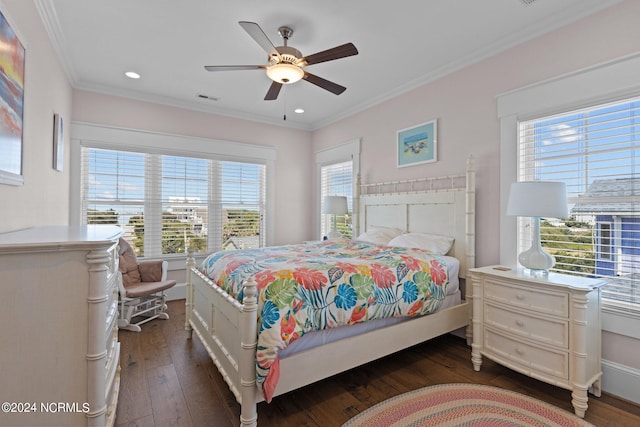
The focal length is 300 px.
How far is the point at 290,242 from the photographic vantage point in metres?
5.37

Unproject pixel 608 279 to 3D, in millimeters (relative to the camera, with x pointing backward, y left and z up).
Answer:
(-2225, -2125, -486)

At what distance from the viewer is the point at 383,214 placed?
3979 millimetres

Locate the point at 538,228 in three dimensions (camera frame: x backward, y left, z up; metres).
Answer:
(-2.37, -1.71, -0.12)

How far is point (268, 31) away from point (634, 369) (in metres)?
3.79

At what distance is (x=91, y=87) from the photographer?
147 inches

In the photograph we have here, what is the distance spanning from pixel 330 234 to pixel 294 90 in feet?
6.85

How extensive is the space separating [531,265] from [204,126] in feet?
14.3

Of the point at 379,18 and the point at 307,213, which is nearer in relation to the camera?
the point at 379,18

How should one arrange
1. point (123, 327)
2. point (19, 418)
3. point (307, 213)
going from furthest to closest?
point (307, 213) > point (123, 327) > point (19, 418)

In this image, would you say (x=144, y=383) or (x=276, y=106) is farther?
(x=276, y=106)

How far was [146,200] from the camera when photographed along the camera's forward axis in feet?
13.7

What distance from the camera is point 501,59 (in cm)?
286

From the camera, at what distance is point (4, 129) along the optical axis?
163 centimetres

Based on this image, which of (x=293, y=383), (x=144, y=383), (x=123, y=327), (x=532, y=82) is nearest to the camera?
(x=293, y=383)

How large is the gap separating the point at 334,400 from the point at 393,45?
9.97 feet

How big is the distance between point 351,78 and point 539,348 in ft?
10.4

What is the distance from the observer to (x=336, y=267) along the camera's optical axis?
2.24 meters

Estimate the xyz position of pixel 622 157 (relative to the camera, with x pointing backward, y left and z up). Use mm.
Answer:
(-2176, -2180, 403)

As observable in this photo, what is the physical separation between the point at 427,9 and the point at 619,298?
2589mm

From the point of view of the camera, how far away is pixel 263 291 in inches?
72.6

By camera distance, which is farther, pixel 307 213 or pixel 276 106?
pixel 307 213

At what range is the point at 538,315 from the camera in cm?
213
